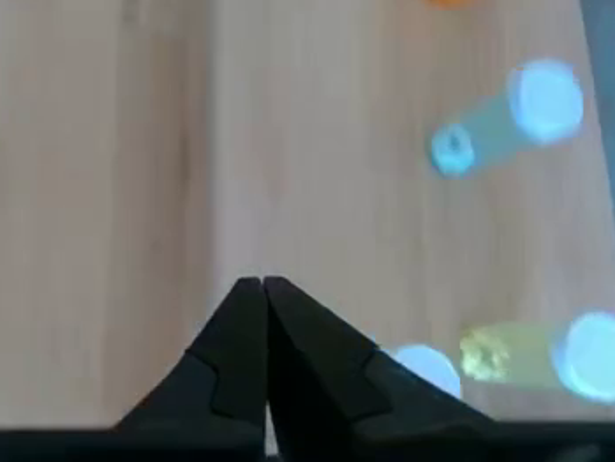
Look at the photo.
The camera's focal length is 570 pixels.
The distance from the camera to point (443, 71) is 0.288 m.
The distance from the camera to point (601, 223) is 0.300 m.
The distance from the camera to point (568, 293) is 0.285 m.
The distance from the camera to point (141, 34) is 0.390 m.
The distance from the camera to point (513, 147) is 0.237 m.
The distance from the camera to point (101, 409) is 0.334 m.
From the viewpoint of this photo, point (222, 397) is 0.063 m away.
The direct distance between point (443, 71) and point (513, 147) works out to 0.070 m.
